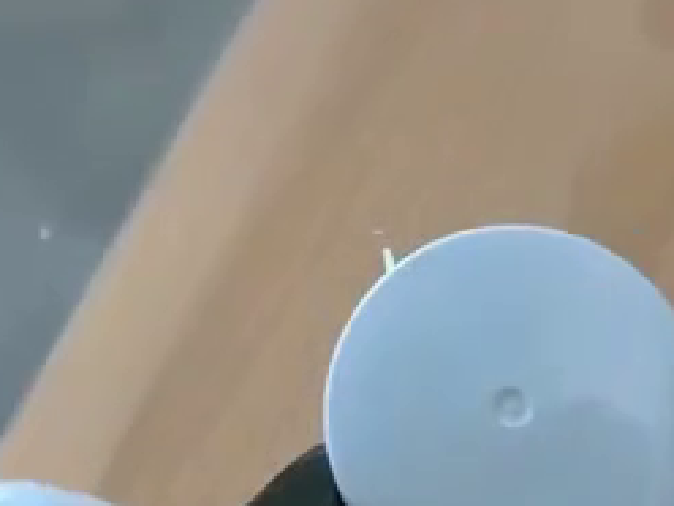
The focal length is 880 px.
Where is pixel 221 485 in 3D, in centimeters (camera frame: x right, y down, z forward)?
(-2.9, 5.9, 22.4)

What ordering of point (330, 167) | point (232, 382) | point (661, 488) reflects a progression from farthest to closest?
point (330, 167) → point (232, 382) → point (661, 488)

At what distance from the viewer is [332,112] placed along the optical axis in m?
0.27

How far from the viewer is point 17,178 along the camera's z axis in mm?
1589

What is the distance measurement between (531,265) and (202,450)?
15.9 cm

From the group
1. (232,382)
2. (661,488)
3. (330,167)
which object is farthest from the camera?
(330,167)

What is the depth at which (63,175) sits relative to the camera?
1.56m

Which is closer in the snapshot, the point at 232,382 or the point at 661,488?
the point at 661,488

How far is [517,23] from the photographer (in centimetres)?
26.5

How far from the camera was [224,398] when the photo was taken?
23.5cm

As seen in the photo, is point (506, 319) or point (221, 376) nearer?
point (506, 319)

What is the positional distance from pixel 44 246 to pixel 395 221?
1358 mm

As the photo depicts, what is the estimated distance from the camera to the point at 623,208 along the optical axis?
0.755 ft

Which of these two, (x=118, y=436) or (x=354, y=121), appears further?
(x=354, y=121)

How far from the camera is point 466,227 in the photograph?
239 millimetres

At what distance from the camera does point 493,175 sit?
0.24 metres

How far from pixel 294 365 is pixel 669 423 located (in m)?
0.16

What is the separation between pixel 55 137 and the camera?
160.6 centimetres

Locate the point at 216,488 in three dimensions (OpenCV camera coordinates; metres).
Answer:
(-0.030, 0.060, 0.224)

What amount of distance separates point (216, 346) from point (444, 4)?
0.12m

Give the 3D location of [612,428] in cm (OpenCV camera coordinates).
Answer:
(2.7, 1.7, 8.2)

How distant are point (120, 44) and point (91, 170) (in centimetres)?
25.4

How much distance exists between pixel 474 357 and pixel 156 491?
0.16m
